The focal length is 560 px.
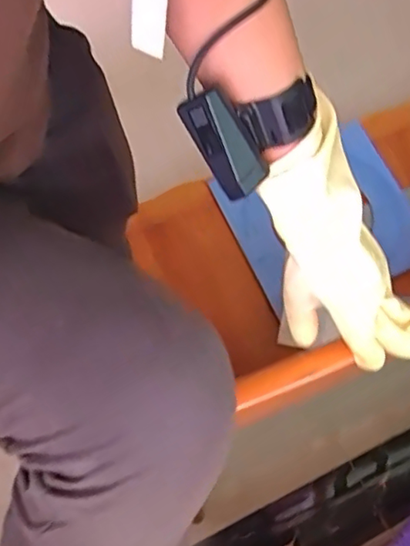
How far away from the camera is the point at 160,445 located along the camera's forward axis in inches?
11.70

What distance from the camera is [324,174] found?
16.54 inches

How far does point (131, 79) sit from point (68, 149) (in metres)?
0.116

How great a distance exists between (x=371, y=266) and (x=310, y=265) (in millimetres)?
61

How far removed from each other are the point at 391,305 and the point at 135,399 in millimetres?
299

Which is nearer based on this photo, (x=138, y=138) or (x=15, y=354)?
(x=15, y=354)

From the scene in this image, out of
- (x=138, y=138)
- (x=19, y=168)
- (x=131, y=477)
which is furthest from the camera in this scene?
(x=138, y=138)

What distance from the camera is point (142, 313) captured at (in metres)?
0.329

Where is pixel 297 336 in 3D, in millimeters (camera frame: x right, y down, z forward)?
(89, 61, 521)

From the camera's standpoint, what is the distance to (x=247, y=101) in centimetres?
39.6

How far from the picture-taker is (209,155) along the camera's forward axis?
0.396m

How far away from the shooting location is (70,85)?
544 millimetres

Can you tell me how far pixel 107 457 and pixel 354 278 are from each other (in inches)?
10.01

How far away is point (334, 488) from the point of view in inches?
75.77

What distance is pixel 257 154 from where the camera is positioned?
403mm

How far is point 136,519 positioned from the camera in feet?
0.947

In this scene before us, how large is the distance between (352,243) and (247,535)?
1.139 meters

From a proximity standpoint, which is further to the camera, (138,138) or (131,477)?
(138,138)

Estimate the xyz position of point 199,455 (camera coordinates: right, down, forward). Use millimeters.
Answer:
(-3, 99, 295)

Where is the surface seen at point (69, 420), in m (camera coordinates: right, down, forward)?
(-0.069, 0.079, 0.300)

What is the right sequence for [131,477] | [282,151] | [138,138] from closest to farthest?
[131,477] → [282,151] → [138,138]

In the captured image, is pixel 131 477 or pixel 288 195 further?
pixel 288 195

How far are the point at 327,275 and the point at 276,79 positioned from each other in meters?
0.150
